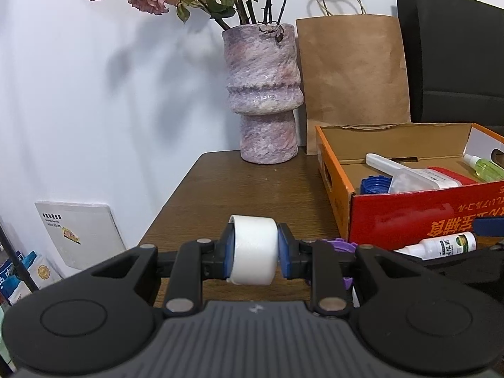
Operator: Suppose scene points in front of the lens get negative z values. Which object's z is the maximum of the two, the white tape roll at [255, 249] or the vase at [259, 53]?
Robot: the white tape roll
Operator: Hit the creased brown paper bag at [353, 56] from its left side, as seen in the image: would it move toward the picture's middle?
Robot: no
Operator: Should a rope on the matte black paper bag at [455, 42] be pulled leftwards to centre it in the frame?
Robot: yes
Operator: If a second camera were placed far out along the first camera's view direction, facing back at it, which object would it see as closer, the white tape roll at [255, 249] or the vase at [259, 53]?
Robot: the vase
